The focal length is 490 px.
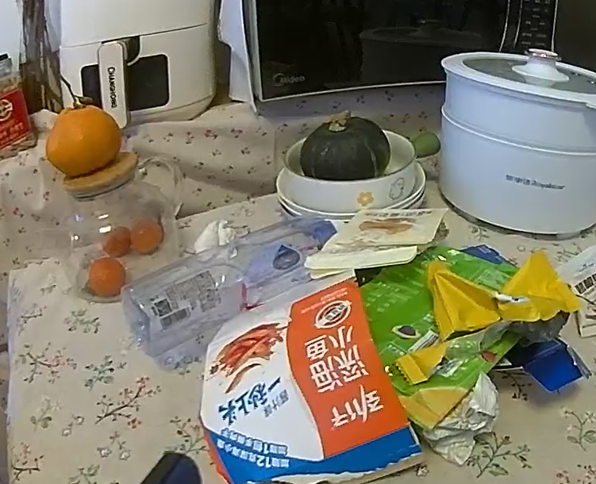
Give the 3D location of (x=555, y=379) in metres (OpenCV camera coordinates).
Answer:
(0.170, 0.090, 0.283)

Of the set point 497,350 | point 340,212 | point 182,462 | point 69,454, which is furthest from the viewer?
point 340,212

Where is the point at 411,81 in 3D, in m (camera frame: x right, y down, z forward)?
(0.149, -0.230, 0.651)

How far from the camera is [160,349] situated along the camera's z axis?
0.364 meters

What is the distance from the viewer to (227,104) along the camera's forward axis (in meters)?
0.741

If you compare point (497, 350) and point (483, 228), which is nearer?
point (497, 350)

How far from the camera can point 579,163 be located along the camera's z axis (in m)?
0.452

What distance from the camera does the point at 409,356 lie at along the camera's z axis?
0.952ft

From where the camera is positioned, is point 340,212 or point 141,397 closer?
point 141,397

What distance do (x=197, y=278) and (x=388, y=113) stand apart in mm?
434

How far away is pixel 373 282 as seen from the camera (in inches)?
15.03

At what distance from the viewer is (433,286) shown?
0.312 metres

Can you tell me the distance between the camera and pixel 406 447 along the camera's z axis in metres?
0.265

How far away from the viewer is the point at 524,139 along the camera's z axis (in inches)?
17.98

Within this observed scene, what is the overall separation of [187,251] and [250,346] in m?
0.256

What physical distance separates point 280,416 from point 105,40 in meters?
0.562

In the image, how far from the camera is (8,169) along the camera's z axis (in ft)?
2.019

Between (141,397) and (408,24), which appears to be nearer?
(141,397)

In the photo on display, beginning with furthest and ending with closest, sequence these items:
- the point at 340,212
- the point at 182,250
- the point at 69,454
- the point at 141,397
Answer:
the point at 182,250
the point at 340,212
the point at 141,397
the point at 69,454

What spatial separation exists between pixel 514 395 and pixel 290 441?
0.585ft

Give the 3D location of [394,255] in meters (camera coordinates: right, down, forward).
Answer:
(0.071, 0.010, 0.356)

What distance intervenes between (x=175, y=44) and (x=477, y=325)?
22.17 inches

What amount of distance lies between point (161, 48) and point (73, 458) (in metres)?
0.522
